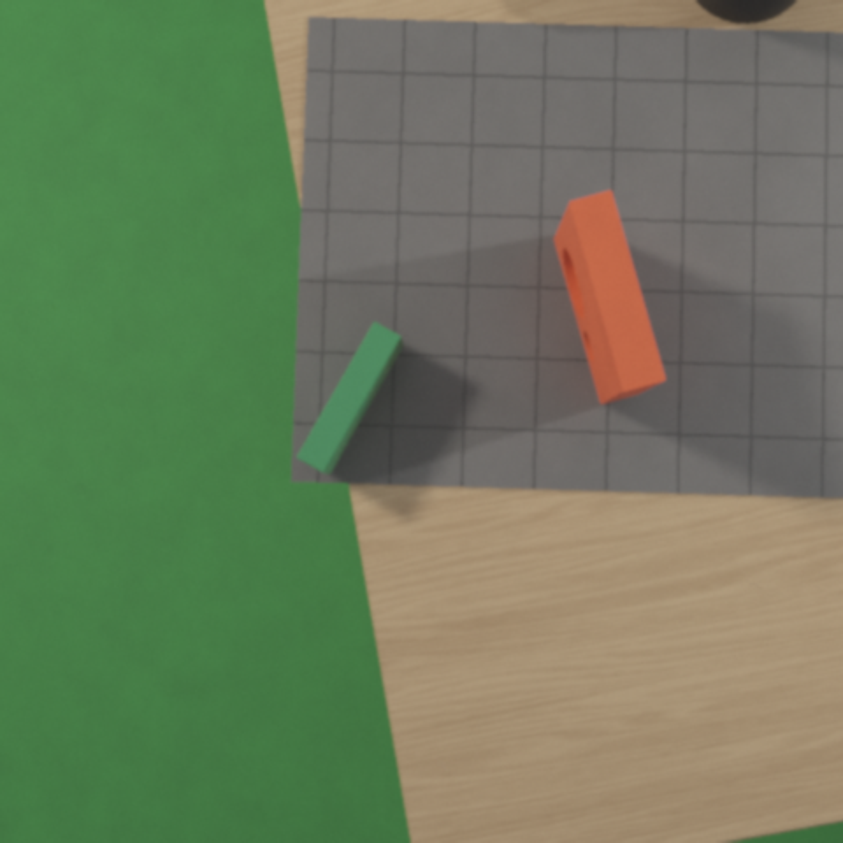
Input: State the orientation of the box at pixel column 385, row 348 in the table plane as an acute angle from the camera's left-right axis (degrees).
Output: 60
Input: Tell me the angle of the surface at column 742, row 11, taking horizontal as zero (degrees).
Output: 85
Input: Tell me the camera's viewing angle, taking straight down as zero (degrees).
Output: 4
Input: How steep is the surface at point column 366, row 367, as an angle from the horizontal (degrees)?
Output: 0
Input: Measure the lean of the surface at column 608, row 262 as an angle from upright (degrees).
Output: 90
